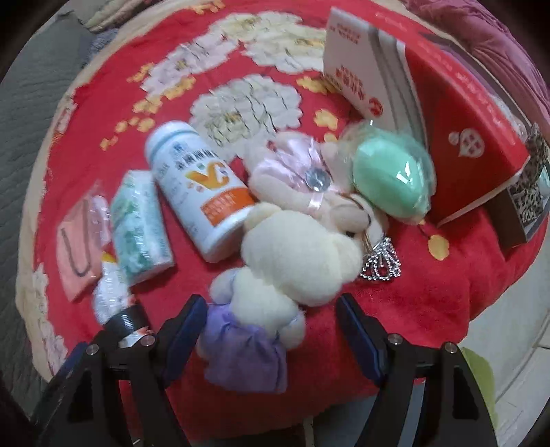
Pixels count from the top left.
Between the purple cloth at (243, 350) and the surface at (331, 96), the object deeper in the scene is the surface at (331, 96).
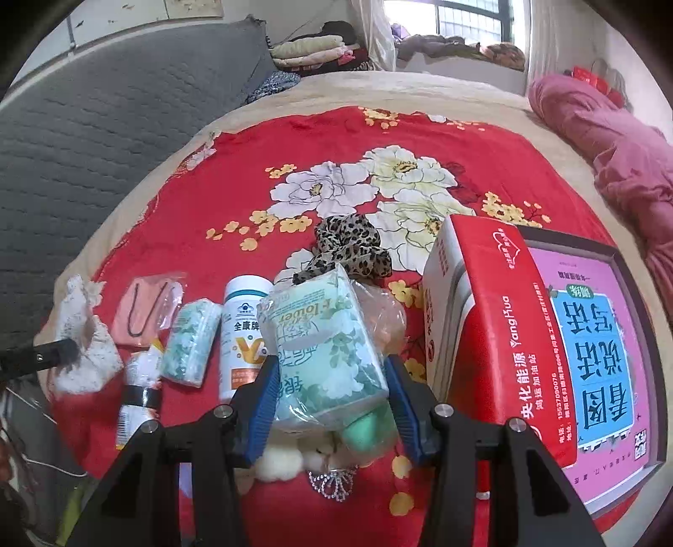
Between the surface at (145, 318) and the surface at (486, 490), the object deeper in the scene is the surface at (145, 318).
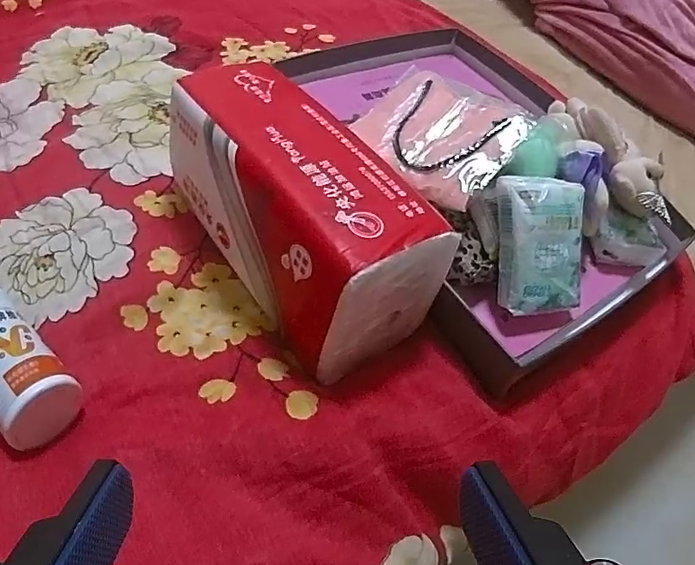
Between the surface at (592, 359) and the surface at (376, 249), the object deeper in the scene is the surface at (592, 359).
